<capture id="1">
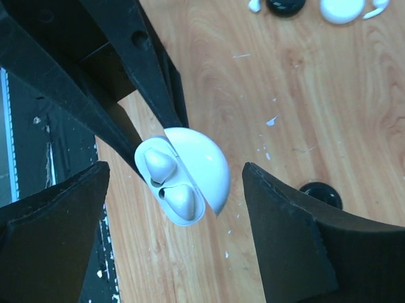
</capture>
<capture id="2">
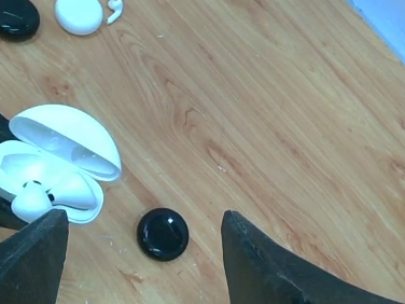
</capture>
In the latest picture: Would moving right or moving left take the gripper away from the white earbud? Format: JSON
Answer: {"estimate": "right"}
